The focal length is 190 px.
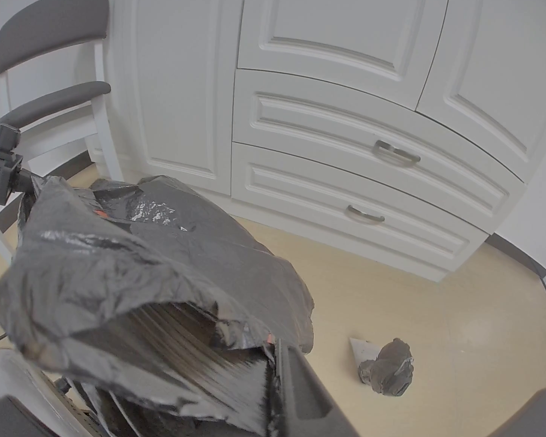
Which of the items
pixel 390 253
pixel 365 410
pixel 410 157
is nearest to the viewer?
pixel 365 410

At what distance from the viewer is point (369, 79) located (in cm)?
33.2

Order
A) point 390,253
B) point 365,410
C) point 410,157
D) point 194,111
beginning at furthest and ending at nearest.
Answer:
1. point 390,253
2. point 194,111
3. point 410,157
4. point 365,410

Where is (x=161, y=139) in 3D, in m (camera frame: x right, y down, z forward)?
(-0.359, -0.264, 0.565)

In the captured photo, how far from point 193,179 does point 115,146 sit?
408 mm

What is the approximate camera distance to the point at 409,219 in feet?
1.554

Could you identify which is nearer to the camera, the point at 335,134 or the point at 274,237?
the point at 335,134

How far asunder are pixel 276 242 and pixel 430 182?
462 millimetres

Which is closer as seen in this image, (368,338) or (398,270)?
(368,338)

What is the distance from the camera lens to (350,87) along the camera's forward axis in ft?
1.162

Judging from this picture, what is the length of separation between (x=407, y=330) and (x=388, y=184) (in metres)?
0.398

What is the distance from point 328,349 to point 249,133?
0.554 m

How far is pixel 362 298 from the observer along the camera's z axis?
48.8 cm

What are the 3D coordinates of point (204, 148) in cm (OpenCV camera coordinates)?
(-19.7, -20.8, 54.4)

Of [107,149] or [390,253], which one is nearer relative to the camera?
[107,149]

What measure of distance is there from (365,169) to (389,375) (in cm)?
43.1

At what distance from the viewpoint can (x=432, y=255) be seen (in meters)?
0.505

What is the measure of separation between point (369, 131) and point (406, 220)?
265 millimetres

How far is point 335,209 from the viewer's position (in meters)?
0.538

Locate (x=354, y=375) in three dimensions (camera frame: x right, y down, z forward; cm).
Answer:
(18.4, 33.7, 32.6)

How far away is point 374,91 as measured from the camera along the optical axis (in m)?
0.343

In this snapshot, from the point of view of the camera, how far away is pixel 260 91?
0.411 m

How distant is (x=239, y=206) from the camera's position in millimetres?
642
